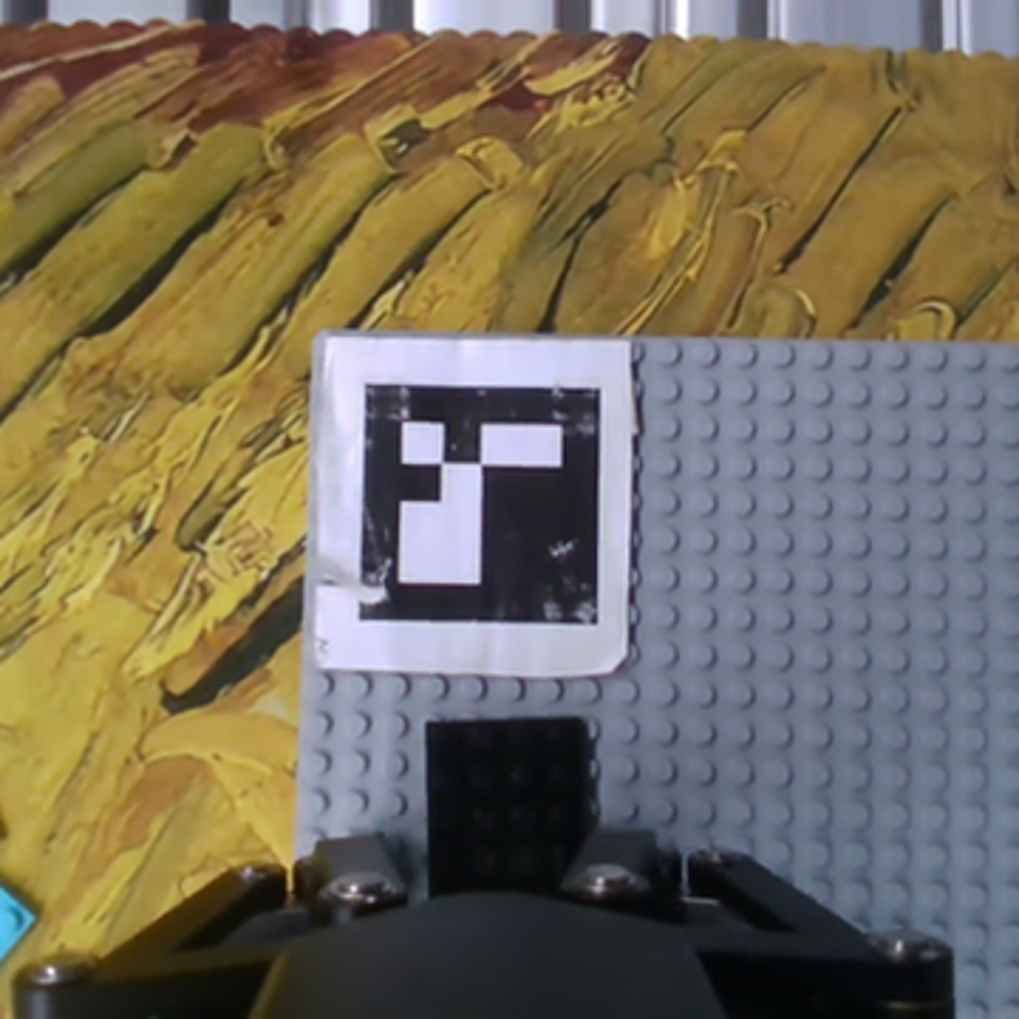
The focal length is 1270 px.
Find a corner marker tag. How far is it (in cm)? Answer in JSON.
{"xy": [471, 428], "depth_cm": 26.9}
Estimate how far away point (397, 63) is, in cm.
27.7
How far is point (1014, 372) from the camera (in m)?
0.270
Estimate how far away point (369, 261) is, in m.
0.274
